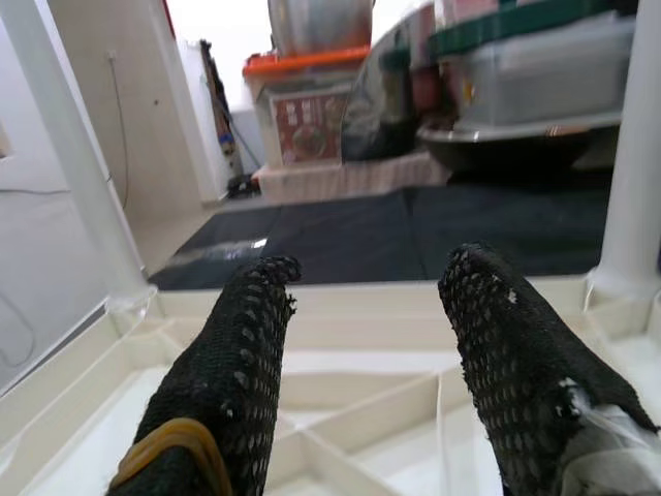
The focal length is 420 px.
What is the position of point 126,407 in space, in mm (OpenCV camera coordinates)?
(-160, 127, 328)

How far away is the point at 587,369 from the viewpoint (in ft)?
0.199

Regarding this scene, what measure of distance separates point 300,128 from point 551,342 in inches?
39.78

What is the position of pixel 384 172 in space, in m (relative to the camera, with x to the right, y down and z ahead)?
(0.131, -0.176, 1.000)

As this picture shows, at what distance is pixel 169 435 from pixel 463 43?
2.578 ft

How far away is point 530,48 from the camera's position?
62.6 centimetres

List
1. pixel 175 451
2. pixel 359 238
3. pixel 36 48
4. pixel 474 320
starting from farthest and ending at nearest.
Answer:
pixel 359 238 → pixel 36 48 → pixel 474 320 → pixel 175 451

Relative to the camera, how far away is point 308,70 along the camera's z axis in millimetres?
986

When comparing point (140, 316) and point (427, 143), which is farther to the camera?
point (427, 143)

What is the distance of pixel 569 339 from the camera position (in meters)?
0.065

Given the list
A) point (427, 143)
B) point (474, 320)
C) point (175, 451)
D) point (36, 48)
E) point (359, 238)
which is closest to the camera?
point (175, 451)

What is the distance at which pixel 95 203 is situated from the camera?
1.343 feet

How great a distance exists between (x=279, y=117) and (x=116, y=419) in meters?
0.832

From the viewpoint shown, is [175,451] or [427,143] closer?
[175,451]

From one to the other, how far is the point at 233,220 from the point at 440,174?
0.508m

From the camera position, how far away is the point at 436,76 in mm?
1020

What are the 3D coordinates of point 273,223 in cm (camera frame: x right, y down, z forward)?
(-9.4, -3.6, 69.2)

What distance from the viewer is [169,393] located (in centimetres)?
6.3

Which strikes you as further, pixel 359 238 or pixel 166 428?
pixel 359 238

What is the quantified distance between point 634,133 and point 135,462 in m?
0.354

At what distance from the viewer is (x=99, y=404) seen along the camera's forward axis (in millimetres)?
334

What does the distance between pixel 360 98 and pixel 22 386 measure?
2.806ft

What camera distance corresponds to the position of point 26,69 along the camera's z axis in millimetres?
345
